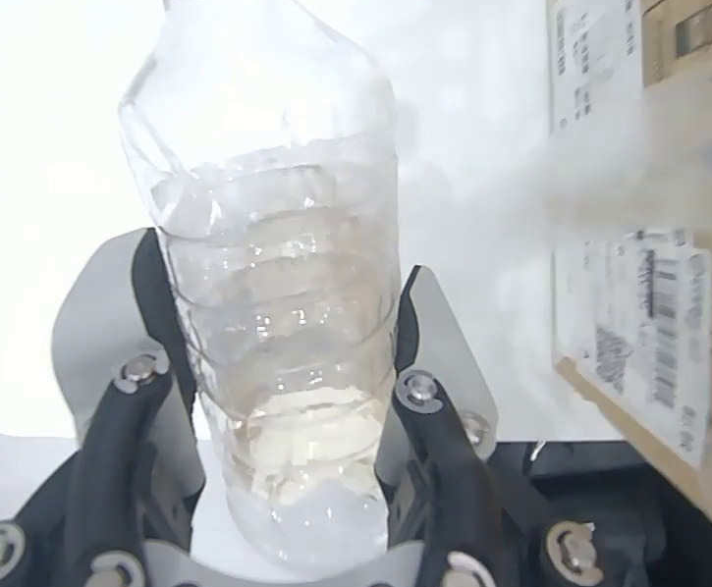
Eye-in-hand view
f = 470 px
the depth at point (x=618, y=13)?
19.5 cm

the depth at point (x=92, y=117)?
29.2 cm

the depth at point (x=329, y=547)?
13.5 cm

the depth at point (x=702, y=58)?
15.1 cm

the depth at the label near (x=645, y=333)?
20.4 cm

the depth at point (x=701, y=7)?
14.7 cm

